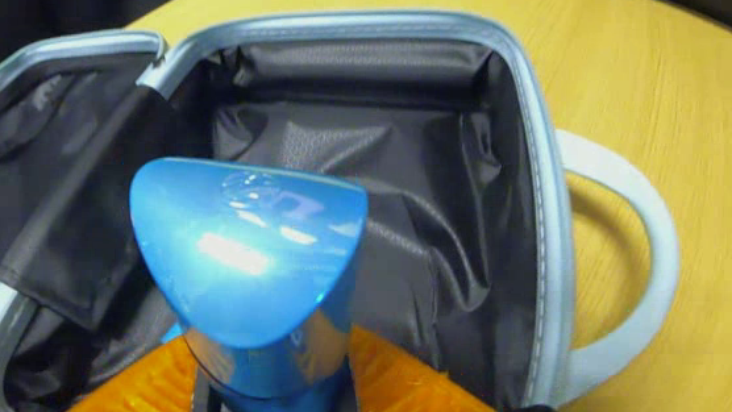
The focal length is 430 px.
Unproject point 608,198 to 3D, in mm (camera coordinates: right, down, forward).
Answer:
(167, 1, 255)

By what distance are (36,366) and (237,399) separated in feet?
0.446

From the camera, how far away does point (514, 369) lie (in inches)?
5.68

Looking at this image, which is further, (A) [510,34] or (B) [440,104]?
(B) [440,104]

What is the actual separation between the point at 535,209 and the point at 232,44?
242 millimetres

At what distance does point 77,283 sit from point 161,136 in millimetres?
117

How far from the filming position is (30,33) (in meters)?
0.595

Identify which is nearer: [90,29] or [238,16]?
[238,16]

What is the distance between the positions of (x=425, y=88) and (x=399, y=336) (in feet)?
0.581

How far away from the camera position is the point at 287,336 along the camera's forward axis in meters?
0.065

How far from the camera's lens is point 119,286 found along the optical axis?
0.195 meters

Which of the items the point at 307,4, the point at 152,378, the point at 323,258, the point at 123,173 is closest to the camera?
the point at 323,258

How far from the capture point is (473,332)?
0.644ft

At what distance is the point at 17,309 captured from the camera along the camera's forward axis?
0.446ft

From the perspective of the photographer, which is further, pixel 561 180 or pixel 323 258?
pixel 561 180

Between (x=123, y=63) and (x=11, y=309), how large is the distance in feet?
0.819

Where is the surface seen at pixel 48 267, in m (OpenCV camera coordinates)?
(-0.143, 0.039, 0.156)

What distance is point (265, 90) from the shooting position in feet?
1.000

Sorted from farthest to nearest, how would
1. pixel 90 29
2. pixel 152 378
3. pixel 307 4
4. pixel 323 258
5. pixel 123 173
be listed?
pixel 90 29, pixel 307 4, pixel 123 173, pixel 152 378, pixel 323 258

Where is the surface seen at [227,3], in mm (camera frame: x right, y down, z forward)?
(-172, -298, 471)

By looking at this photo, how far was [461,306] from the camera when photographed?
0.210m

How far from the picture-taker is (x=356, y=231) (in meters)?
0.072

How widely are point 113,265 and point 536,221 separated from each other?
0.205 meters
